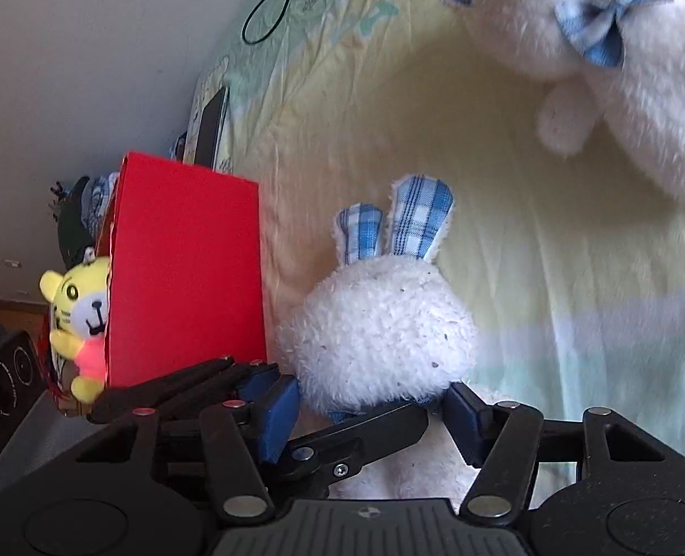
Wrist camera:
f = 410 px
whats closer to the camera point column 283, row 227 or point column 377, row 392
Tell me briefly. Looks like point column 377, row 392.
Looking at this photo, is point column 57, row 434 or point column 174, row 335 farther from where the picture was taken? Tell me briefly. That would be point column 174, row 335.
Camera-to-point column 611, row 463 range in centimetres? Tell me briefly. It's roughly 5.8 cm from the lens.
